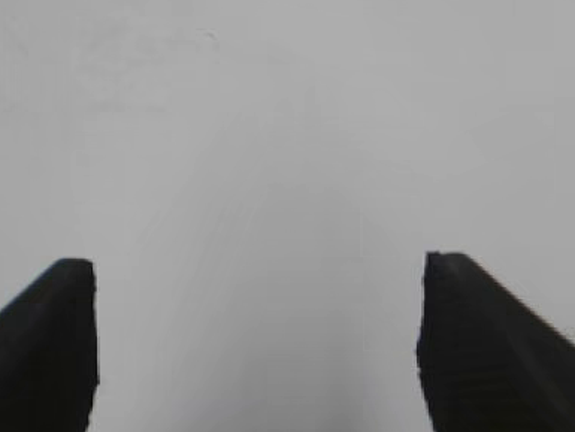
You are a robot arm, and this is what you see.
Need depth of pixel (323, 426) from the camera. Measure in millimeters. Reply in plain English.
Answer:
The camera is separated from pixel (323, 426) by 352 millimeters.
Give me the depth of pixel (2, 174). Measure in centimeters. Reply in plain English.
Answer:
From where the picture was taken, pixel (2, 174) is about 40.1 centimeters away.
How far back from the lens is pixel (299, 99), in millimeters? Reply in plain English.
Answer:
The depth of pixel (299, 99) is 454 millimeters.
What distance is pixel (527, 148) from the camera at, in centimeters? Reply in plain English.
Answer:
The estimated depth of pixel (527, 148) from the camera is 45.4 centimeters.
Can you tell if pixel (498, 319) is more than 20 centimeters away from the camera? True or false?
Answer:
False
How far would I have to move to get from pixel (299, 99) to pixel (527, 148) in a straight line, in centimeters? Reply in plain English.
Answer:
The straight-line distance between pixel (299, 99) and pixel (527, 148) is 14.4 centimeters.
